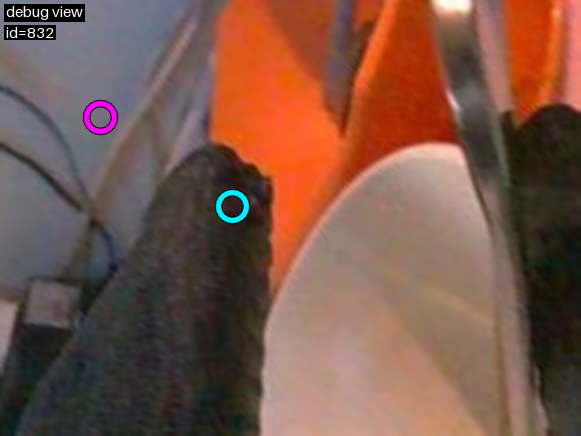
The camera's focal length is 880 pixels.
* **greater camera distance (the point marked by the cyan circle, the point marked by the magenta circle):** point marked by the magenta circle
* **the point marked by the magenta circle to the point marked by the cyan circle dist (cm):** 47.3
